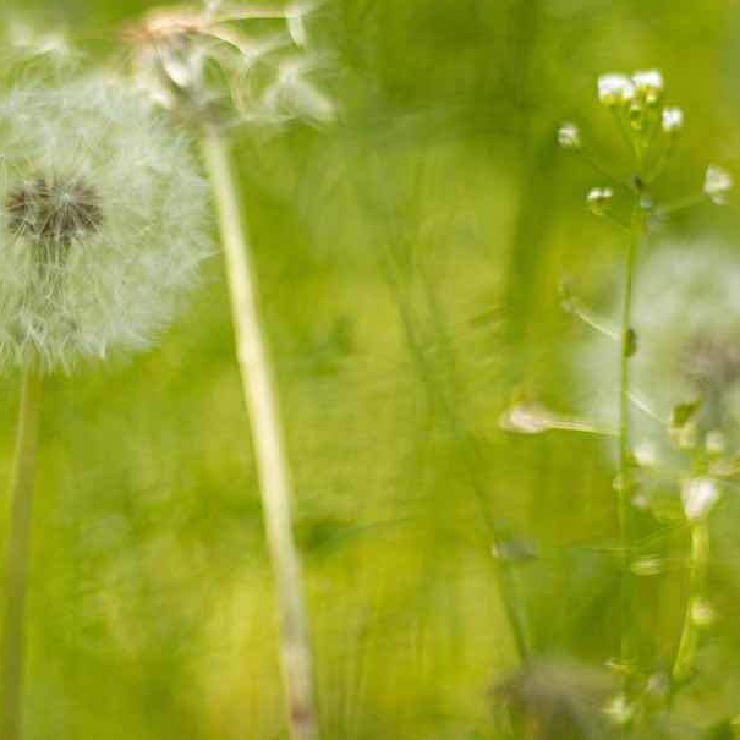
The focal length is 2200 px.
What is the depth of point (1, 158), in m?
0.317
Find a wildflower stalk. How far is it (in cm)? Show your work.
Location: (624, 429)
Endpoints: (624, 681), (636, 182)
Size in the image = √((636 − 624)² + (681 − 182)²) = 499 px
Actual size ≈ 6.3 cm
Distance from the camera = focal length × actual size ÷ size in the image = 2200 × 6.3 ÷ 499 = 27.8 cm
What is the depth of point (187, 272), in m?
0.319
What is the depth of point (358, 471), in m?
0.422
